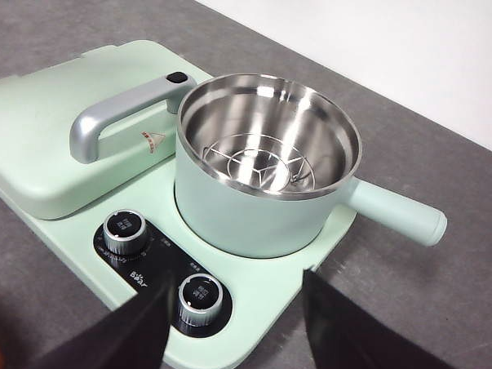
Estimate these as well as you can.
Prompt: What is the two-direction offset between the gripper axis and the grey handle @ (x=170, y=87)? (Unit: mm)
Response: Left: 64 millimetres / up: 40 millimetres

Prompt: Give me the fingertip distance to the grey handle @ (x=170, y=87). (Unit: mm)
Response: 267 millimetres

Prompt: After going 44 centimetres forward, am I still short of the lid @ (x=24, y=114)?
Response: No

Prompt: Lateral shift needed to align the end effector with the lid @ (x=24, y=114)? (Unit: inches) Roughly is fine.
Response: Left: 8 inches

